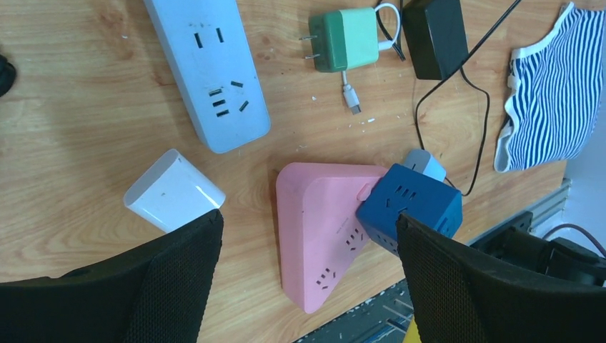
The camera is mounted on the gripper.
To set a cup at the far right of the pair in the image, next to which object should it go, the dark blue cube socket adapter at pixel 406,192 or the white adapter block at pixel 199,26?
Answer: The dark blue cube socket adapter.
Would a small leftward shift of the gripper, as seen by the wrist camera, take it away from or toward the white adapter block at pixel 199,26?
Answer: Toward.
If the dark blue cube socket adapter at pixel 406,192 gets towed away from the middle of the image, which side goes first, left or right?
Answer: Right.
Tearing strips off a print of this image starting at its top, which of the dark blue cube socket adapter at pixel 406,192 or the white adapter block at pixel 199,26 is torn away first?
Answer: The white adapter block.
